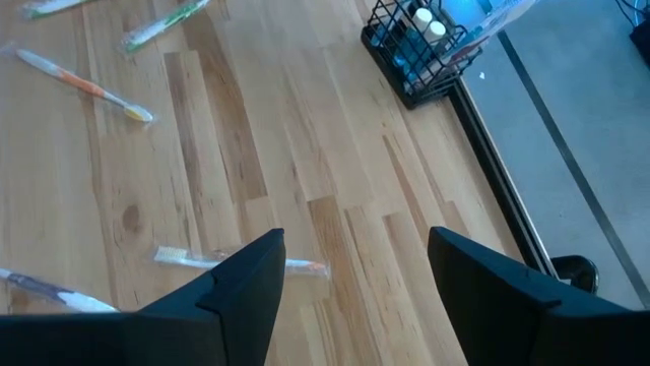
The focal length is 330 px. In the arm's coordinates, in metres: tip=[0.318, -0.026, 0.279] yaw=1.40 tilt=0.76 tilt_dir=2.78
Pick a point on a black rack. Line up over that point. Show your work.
Black rack: at (427, 46)
Going straight down, the gripper lands at: (294, 293)
Gap right in the picture ≈ 0.156 m
Gap up in the picture ≈ 0.312 m
Picture right, in the arm's axes = (cos(yaw), sin(yaw)) = (cos(1.40), sin(1.40)) = (0.170, 0.985)
Picture up, in the arm's axes = (-sin(yaw), cos(yaw)) = (-0.985, 0.170)
Move = gap right × picture right + gap up × picture up = 0.156 × (0.170, 0.985) + 0.312 × (-0.985, 0.170) = (-0.281, 0.207) m
Target = tip + move = (0.318, -0.026) + (-0.281, 0.207) = (0.037, 0.181) m
Length of the move = √((-0.281)² + 0.207²) = 0.349 m
Already lined up (within 0.02 m)? 0.349 ≥ 0.02, so no
